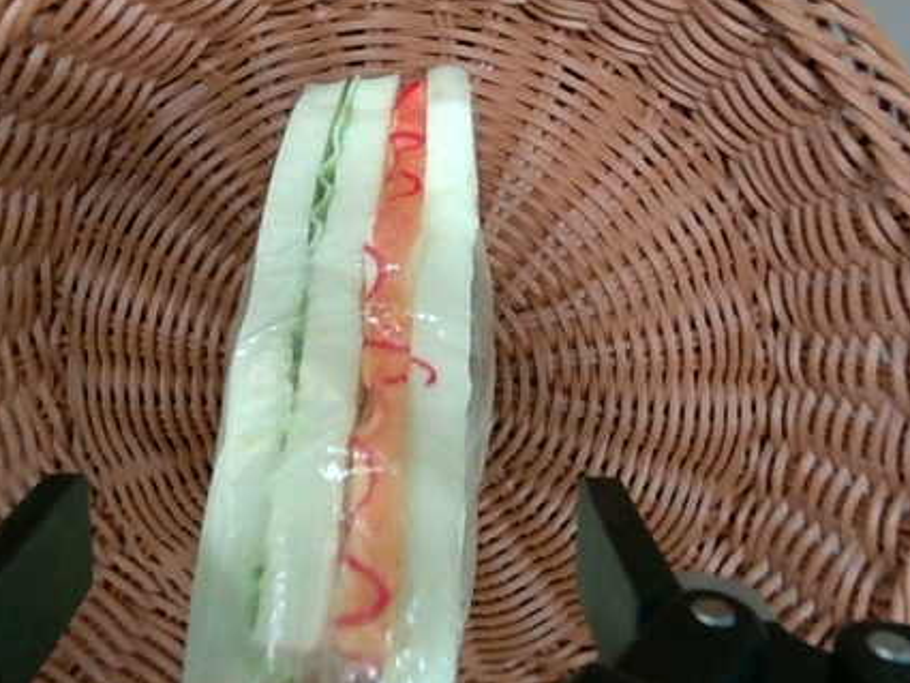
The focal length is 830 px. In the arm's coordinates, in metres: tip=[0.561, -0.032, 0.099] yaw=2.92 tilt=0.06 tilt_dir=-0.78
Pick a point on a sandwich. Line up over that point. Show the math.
Sandwich: at (354, 427)
Going straight down, the gripper lands at: (340, 489)
Gap right in the picture ≈ 0.004 m
Gap up in the picture ≈ 0.014 m
Picture right, in the arm's axes = (cos(yaw), sin(yaw)) = (cos(2.92), sin(2.92)) = (-0.976, 0.220)
Picture up, in the arm's axes = (-sin(yaw), cos(yaw)) = (-0.220, -0.976)
Move = gap right · picture right + gap up · picture up = 0.004 · (-0.976, 0.220) + 0.014 · (-0.220, -0.976) = (-0.007, -0.013) m
New position = tip + move = (0.561, -0.032) + (-0.007, -0.013) = (0.554, -0.045) m
Length of the move = √((-0.007)² + (-0.013)²) = 0.015 m
Lined up to begin with (within 0.02 m)? 0.015 < 0.02, so yes
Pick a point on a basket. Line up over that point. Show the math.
Basket: at (718, 236)
Going straight down, the gripper lands at: (340, 489)
Gap right in the picture ≈ 0.100 m
Gap up in the picture ≈ 0.037 m
Picture right, in the arm's axes = (cos(yaw), sin(yaw)) = (cos(2.92), sin(2.92)) = (-0.976, 0.220)
Picture up, in the arm's axes = (-sin(yaw), cos(yaw)) = (-0.220, -0.976)
Move = gap right · picture right + gap up · picture up = 0.100 · (-0.976, 0.220) + 0.037 · (-0.220, -0.976) = (-0.106, -0.014) m
New position = tip + move = (0.561, -0.032) + (-0.106, -0.014) = (0.455, -0.046) m
Length of the move = √((-0.106)² + (-0.014)²) = 0.107 m
Lined up to begin with (within 0.02 m)? 0.107 ≥ 0.02, so no
